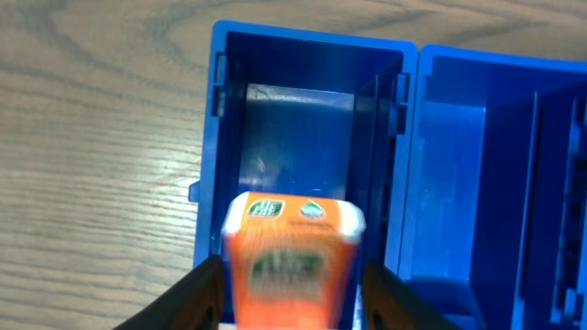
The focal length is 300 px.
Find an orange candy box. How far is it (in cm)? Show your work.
Position in the image: (293, 247)
Edge pixels: (229, 260), (353, 260)
Span in pixels = 353 - 229 = 124 px
True span ~ 3.2 cm
Depth = focal length * true span / span in pixels = 300 * 3.2 / 124 = 7.7 cm
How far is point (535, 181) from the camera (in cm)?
18.1
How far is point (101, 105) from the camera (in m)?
0.217
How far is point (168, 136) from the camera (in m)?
0.219
